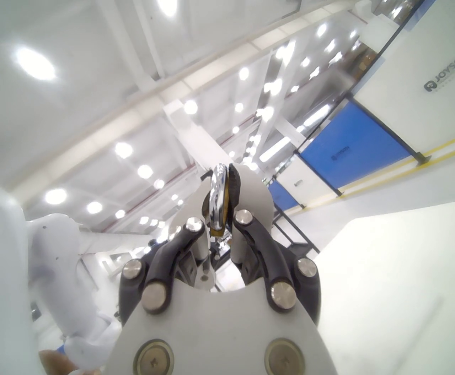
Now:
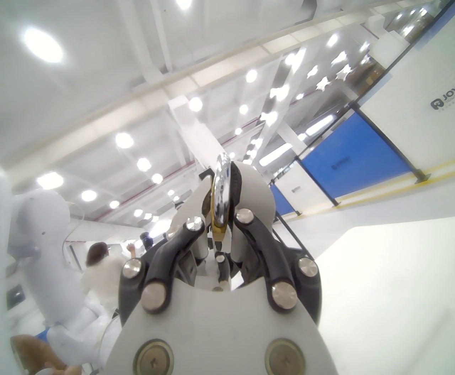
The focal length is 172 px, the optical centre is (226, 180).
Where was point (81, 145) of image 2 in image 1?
[82, 158]
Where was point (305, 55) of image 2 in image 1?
[295, 48]
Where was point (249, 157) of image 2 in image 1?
[248, 154]
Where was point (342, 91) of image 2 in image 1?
[336, 78]
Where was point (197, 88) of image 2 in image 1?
[190, 91]
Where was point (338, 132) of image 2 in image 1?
[336, 122]
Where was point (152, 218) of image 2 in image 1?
[158, 224]
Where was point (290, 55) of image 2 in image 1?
[280, 49]
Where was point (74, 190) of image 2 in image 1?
[79, 204]
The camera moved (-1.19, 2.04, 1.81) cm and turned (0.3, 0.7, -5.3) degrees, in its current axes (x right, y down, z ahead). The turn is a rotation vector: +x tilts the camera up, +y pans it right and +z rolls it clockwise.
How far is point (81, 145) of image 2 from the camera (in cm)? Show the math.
Same point in image 1: (82, 158)
Lens distortion: too large to triangulate
Estimated depth ≈ 353.9 cm
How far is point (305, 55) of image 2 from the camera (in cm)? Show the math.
Same point in image 1: (295, 48)
Lens distortion: too large to triangulate
Estimated depth ≈ 487.9 cm
